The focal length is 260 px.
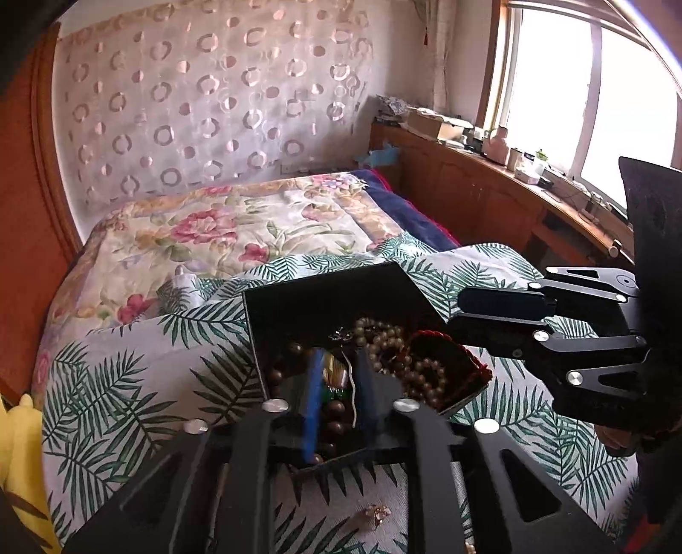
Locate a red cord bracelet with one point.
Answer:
(452,341)

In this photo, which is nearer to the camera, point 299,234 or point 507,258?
point 507,258

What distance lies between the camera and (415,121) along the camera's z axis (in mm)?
1481

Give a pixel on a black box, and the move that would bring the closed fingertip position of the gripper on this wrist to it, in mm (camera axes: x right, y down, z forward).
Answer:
(324, 298), offset (-12, -28, 73)

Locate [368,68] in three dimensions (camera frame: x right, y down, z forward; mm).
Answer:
(216, -1703, 1473)

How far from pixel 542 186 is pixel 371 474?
160.0 centimetres

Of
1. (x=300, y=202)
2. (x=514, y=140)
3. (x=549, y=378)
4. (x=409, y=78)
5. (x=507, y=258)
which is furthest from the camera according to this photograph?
(x=409, y=78)

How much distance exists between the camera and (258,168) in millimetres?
1737

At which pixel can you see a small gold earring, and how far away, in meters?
(377, 514), 0.121 meters

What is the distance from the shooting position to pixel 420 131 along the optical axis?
1.479m

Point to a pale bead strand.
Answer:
[392, 345]

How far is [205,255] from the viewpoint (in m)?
0.729

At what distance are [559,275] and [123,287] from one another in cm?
89.2

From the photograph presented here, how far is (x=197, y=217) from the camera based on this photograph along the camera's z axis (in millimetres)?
918

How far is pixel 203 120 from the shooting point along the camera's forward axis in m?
1.307

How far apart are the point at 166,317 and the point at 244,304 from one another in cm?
12.3

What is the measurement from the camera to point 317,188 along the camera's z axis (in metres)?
1.160

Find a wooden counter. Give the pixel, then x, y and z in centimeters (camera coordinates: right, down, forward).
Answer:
(490, 188), at (80.0, -54.3, 115.3)

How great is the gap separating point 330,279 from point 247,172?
1.879 m

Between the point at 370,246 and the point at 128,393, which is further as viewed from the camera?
the point at 370,246

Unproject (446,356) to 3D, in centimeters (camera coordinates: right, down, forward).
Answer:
(7.5, 4.7, 17.1)

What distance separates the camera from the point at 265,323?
19.0 cm
